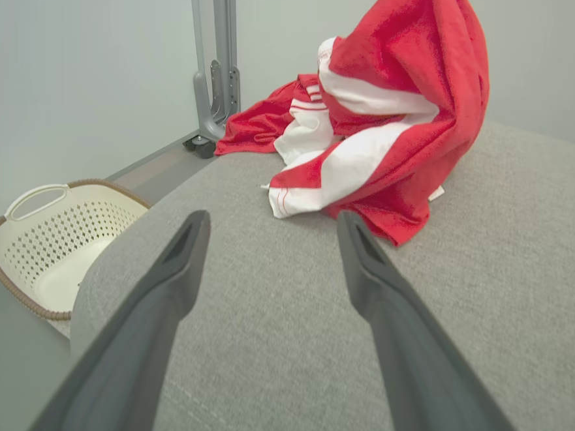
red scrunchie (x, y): red scrunchie not found
